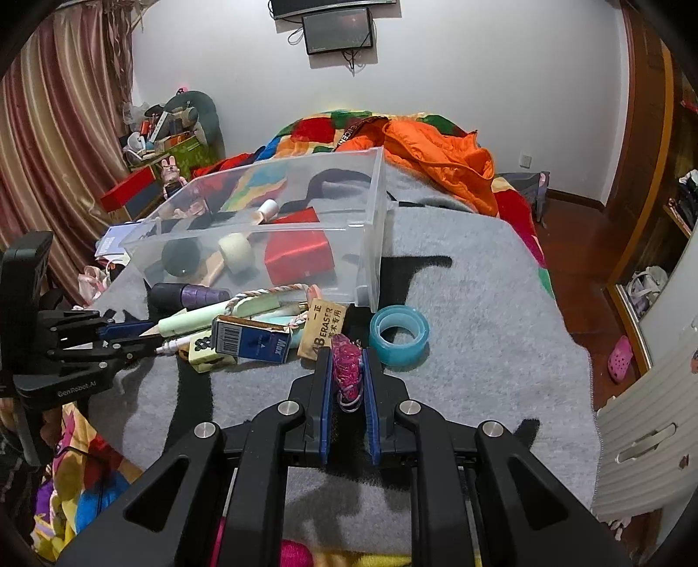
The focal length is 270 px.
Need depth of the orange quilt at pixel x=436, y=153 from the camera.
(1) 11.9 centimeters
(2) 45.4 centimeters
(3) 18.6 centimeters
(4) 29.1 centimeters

2

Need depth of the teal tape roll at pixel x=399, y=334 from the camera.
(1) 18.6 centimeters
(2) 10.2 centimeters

1

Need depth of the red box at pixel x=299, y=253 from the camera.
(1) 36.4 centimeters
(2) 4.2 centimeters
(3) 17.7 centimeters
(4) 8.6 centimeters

3

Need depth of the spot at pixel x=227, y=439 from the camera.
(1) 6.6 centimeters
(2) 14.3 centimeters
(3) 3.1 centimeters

1

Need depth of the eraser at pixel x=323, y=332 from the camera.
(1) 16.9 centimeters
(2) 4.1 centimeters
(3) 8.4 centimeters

1

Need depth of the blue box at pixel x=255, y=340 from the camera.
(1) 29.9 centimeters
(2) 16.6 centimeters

2

